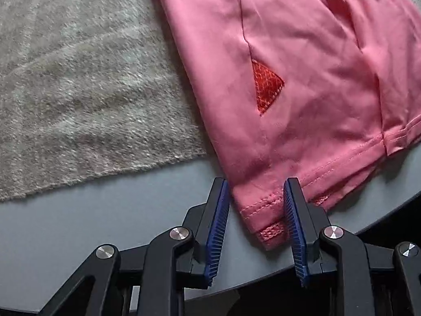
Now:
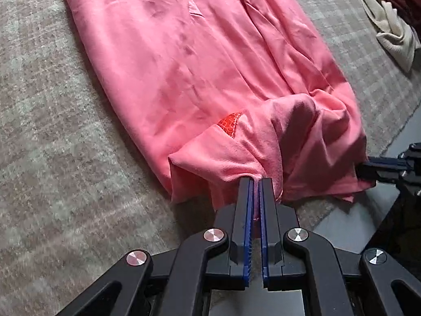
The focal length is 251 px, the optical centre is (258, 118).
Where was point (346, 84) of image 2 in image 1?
[401, 0]
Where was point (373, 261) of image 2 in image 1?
on the gripper
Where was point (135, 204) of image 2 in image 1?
[127, 28]
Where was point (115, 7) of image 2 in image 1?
out of view
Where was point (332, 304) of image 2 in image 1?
on the gripper
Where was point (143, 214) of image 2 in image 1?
[130, 36]
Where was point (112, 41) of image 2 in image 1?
out of view
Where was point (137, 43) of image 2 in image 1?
out of view
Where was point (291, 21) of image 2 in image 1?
out of view
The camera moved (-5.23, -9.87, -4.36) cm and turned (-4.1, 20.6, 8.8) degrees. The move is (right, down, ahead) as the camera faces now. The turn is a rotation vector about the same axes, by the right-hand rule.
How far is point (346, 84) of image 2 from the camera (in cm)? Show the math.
In image 1: (401, 0)
Lens distortion: too large to triangulate
Estimated depth ~ 23.9 cm
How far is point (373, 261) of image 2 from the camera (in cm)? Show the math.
In image 1: it moves with the camera, so can't triangulate
Estimated depth ~ 6.0 cm
